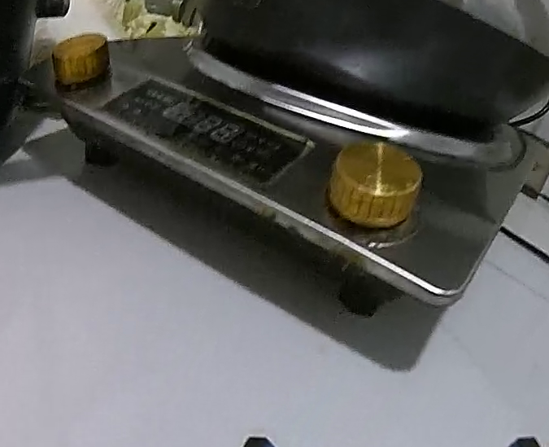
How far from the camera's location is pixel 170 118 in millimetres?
283

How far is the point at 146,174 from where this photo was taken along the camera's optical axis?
0.374 metres

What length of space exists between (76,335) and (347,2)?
0.215m

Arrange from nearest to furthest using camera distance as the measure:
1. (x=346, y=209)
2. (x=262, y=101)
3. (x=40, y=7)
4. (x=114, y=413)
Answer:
(x=114, y=413) → (x=346, y=209) → (x=262, y=101) → (x=40, y=7)

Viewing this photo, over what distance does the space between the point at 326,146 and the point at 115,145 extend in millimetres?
129

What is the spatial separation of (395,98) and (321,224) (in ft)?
0.391

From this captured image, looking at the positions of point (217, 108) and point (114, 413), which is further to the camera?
point (217, 108)

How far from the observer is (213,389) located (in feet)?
0.684

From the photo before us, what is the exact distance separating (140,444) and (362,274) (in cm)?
13.1

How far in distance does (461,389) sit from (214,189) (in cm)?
16.5

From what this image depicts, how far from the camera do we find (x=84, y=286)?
0.249m

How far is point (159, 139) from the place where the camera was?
0.878 feet

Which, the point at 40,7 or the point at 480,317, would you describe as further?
the point at 40,7

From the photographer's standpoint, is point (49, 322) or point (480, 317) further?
point (480, 317)

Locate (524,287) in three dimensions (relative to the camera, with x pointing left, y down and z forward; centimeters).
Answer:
(-19.9, 4.7, 36.3)

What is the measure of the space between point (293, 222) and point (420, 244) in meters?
0.059

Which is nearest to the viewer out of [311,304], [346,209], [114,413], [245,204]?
[114,413]

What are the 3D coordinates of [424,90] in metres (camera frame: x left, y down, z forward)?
(-0.088, -0.084, 0.290)

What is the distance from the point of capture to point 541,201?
601mm

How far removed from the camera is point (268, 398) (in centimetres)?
21.0

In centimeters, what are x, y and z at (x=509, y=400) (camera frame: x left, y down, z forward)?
(-12.8, 9.5, 23.9)

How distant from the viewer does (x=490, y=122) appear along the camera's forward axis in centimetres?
33.6

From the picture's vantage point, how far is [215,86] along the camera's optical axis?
12.39 inches
